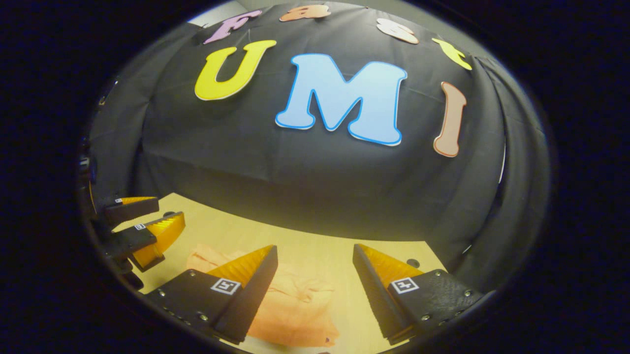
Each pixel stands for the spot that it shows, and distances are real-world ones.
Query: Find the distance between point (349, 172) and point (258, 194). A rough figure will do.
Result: 275 millimetres
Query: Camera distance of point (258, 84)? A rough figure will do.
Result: 361 millimetres
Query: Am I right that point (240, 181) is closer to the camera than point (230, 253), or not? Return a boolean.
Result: False
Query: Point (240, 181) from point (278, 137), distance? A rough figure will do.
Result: 191 millimetres
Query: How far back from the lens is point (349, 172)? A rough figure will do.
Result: 418 millimetres
